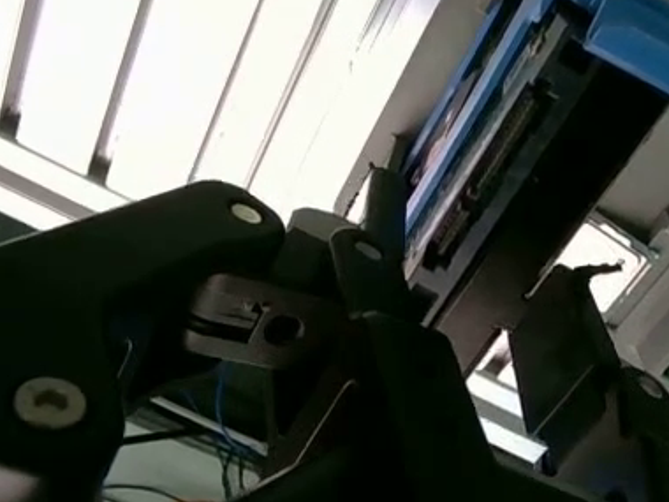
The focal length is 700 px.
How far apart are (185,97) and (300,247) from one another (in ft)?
0.633

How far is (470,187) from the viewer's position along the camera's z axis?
128mm

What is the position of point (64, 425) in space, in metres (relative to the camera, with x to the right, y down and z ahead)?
(-0.025, 0.016, 0.066)

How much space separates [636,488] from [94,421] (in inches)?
2.58

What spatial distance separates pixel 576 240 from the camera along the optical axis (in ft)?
0.895

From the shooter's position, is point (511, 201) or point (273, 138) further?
point (273, 138)

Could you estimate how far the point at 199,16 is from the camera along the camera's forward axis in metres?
0.275

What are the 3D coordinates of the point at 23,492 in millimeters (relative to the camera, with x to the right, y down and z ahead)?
(-27, 21, 62)

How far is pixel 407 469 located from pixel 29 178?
29.5cm

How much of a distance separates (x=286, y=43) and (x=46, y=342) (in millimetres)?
218

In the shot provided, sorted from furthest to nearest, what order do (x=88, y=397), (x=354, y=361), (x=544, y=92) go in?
(x=544, y=92), (x=354, y=361), (x=88, y=397)

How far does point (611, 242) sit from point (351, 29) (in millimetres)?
130

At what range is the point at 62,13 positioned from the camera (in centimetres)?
28.5

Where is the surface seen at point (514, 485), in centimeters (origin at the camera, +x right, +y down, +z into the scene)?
(2.2, 2.8, 8.0)

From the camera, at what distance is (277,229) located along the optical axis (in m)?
0.109

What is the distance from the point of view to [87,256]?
0.089 m

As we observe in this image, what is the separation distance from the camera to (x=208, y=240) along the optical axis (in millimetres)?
100

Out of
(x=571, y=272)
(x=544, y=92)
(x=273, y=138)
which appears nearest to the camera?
(x=544, y=92)

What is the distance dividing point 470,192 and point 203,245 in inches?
2.07

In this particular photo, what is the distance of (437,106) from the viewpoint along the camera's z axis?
0.829 feet

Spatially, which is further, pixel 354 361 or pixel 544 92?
pixel 544 92

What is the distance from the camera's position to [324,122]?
0.935 ft

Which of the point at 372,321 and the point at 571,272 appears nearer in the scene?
the point at 372,321
